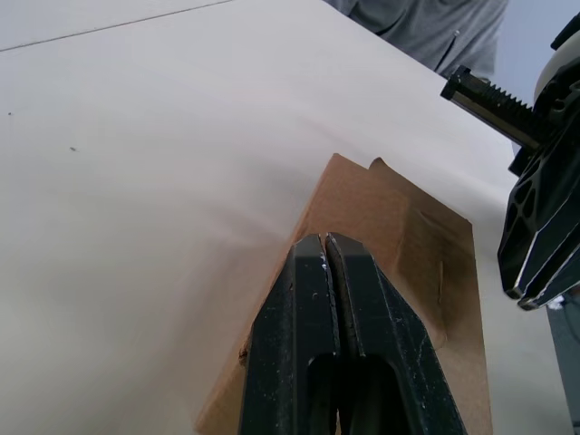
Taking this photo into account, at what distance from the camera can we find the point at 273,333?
6.1 cm

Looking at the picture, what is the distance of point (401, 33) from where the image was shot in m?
0.838

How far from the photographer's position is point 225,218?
7.14 inches

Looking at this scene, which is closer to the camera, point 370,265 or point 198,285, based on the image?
point 370,265

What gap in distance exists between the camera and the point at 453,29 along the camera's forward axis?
2.774ft

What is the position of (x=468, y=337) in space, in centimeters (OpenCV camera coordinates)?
(5.6, 3.8, 11.2)

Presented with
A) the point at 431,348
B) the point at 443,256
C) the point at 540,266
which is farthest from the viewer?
the point at 443,256

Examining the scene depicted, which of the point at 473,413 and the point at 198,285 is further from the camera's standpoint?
the point at 198,285

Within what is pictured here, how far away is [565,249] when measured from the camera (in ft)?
0.290

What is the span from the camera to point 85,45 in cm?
22.8

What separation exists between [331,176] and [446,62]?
929 millimetres

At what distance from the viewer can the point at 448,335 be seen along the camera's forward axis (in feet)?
0.355

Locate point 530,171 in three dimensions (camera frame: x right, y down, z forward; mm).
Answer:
(75, -14, 111)

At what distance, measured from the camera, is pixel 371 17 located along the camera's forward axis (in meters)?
0.823

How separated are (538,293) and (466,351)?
0.109 feet

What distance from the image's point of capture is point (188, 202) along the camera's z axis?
18.0 cm

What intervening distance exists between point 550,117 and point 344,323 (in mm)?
122

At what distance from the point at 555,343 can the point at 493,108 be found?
0.569 feet

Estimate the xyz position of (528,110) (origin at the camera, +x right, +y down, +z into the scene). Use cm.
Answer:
(9.5, -4.2, 14.1)

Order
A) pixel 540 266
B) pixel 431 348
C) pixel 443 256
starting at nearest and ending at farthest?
1. pixel 431 348
2. pixel 540 266
3. pixel 443 256

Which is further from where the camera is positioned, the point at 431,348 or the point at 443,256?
the point at 443,256

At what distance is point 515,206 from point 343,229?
0.167 ft
